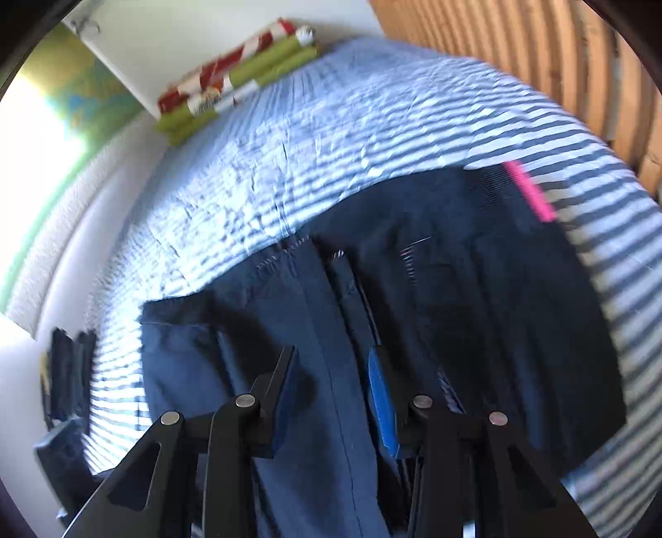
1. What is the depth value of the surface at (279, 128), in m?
0.394 m
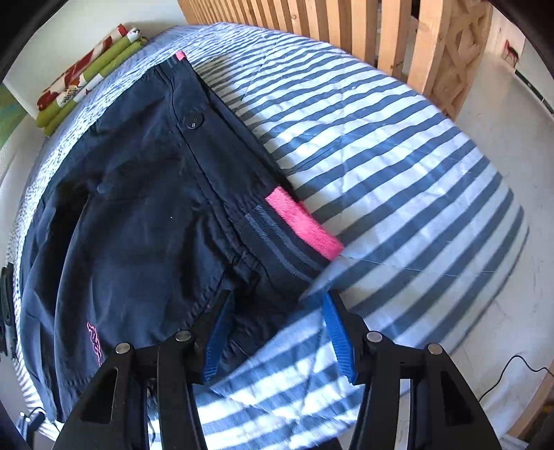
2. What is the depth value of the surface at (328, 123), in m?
0.155 m
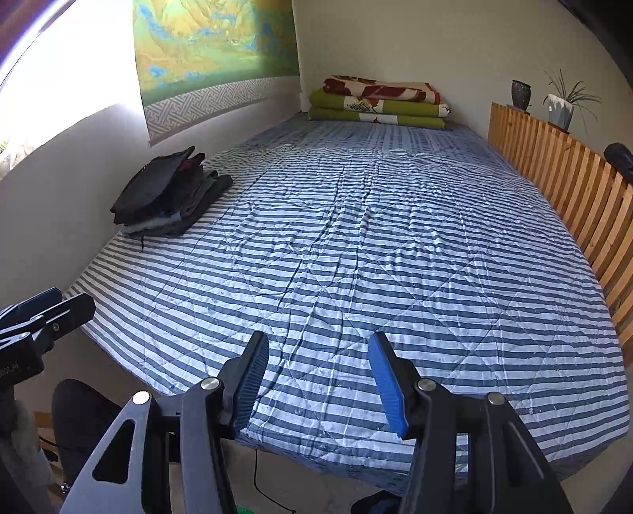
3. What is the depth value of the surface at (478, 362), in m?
0.246 m
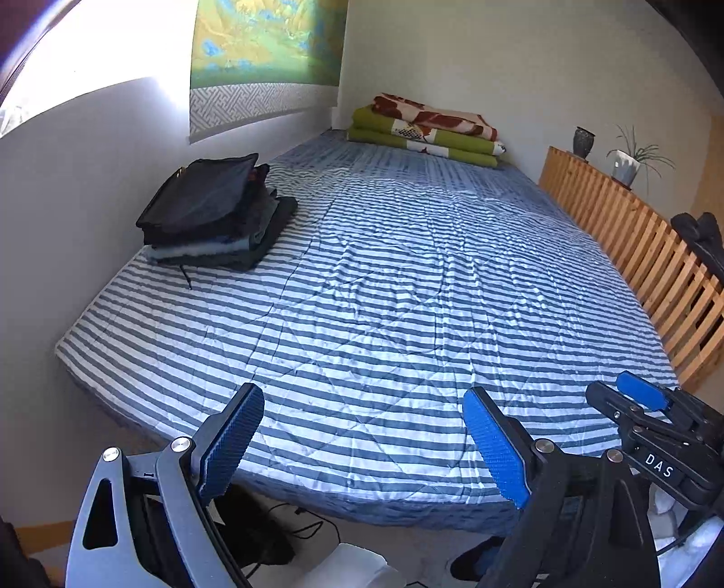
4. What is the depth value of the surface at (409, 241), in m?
0.611 m
